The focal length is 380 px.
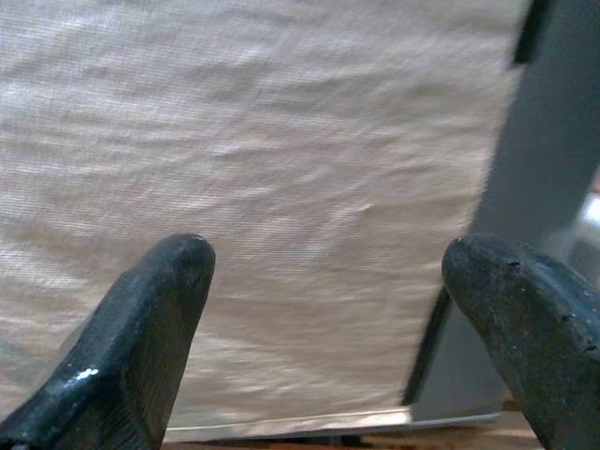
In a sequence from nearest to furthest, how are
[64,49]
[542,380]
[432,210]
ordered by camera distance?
[542,380] → [64,49] → [432,210]

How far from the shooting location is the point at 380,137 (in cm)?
19.4

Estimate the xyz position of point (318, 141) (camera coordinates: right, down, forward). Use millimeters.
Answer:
(9, -40, 191)

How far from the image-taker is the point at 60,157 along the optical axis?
186 mm

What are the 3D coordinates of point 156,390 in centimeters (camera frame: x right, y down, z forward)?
(-2.6, 3.1, 6.8)

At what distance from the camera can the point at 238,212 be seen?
206 mm

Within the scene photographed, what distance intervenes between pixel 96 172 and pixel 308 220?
0.370 ft

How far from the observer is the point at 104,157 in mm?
187

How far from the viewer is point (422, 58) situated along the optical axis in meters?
0.179

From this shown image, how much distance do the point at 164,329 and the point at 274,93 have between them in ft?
0.441

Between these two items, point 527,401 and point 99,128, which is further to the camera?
point 99,128

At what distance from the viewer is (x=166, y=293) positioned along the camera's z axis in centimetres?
7.2

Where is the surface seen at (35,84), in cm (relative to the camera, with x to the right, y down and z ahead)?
(-11.9, -6.1, 17.0)

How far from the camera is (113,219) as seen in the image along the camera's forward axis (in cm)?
20.3

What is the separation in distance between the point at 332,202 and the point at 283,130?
0.049 meters

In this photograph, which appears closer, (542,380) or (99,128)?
(542,380)

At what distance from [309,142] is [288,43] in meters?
0.047

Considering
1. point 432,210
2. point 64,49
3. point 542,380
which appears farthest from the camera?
point 432,210

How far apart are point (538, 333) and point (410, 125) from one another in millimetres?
141

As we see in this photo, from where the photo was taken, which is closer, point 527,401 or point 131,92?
point 527,401

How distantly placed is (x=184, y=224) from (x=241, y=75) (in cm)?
8.4

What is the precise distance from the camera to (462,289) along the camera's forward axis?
95 millimetres

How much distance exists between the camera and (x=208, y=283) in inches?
4.01
